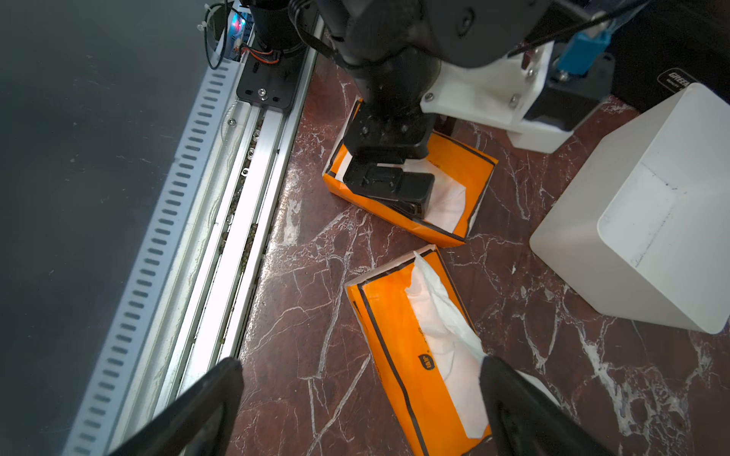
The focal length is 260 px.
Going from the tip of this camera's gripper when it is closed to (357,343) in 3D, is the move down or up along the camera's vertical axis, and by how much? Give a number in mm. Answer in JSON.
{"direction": "down", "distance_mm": 74}

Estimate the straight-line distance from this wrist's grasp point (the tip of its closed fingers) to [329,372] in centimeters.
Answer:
21.4

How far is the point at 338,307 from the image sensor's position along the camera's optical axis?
0.294 m

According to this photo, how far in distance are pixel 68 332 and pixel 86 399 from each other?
6.8 cm

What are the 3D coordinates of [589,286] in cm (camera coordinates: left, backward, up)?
(-25.7, -28.4, -6.5)

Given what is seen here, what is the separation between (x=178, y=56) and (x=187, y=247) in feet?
0.790

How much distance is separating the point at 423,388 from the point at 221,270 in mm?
238

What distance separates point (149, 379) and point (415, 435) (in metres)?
0.271

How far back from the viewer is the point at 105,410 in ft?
0.857

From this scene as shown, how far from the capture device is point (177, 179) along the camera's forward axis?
1.016ft

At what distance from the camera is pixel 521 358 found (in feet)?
0.966

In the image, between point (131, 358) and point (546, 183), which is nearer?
point (131, 358)

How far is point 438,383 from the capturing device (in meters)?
0.207

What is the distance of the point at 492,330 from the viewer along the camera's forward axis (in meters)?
0.299

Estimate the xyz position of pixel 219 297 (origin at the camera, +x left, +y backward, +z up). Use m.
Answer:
(0.156, -0.288, -0.077)

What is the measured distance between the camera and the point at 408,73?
0.153 metres

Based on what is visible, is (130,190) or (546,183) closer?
(130,190)

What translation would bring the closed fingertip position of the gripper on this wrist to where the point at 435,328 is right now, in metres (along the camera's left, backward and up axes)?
(-0.062, -0.111, -0.027)

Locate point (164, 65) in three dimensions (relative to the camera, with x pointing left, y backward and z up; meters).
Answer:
(0.254, -0.336, 0.193)

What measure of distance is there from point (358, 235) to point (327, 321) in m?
0.098

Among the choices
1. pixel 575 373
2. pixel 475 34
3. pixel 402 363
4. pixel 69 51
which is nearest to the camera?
pixel 475 34

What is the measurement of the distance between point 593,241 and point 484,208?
0.368 feet

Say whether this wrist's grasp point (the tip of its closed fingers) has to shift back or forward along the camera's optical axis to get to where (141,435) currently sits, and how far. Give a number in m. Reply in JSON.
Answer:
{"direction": "back", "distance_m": 0.034}

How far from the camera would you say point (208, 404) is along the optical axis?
76 mm

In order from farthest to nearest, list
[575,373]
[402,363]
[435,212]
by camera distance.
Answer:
[575,373] → [435,212] → [402,363]

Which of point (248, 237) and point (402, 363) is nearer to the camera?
point (402, 363)

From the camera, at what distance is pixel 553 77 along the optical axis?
0.444 ft
